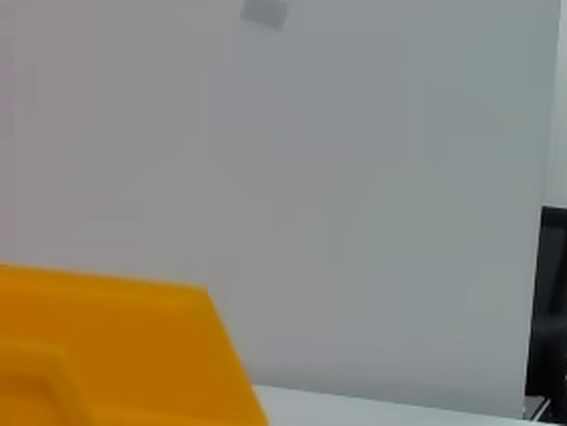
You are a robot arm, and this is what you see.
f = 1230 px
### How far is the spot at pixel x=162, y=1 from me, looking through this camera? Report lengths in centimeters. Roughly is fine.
87 cm.

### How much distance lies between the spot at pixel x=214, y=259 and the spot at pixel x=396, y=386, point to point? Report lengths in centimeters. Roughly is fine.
16 cm.

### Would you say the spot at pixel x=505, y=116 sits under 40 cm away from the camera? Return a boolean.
False

